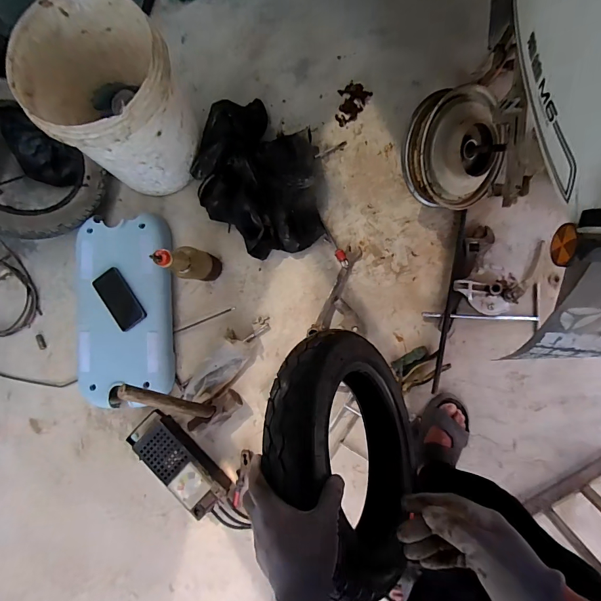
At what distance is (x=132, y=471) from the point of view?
100.1 centimetres

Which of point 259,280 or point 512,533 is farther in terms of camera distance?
point 259,280

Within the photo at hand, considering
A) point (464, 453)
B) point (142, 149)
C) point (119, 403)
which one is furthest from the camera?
point (119, 403)

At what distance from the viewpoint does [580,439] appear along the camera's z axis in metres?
0.884

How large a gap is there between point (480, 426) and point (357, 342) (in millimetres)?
506

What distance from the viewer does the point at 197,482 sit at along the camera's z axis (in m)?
0.912

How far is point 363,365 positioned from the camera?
2.077 ft

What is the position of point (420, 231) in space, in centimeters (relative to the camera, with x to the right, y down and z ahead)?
(31.2, -17.9, 95.9)

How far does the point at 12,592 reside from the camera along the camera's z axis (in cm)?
100.4

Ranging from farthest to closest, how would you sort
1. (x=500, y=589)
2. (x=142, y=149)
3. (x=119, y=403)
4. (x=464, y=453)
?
(x=119, y=403) > (x=464, y=453) > (x=142, y=149) > (x=500, y=589)

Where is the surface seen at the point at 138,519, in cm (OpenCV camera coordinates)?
(-43.2, 58.3, 98.8)

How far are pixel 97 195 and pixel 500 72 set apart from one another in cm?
103.7

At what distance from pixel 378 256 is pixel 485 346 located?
34.4cm

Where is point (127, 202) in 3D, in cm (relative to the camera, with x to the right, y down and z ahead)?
(-50.1, -28.4, 106.7)

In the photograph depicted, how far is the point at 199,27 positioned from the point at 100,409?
3.675ft

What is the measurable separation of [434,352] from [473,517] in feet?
1.872

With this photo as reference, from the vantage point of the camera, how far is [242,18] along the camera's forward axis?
1.050 m

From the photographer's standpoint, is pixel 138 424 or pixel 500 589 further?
pixel 138 424

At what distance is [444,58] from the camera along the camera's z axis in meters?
0.980

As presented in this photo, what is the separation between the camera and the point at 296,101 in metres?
1.024

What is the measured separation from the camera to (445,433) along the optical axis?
856 millimetres

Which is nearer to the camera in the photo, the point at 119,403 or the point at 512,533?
the point at 512,533

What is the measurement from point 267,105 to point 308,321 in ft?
2.043
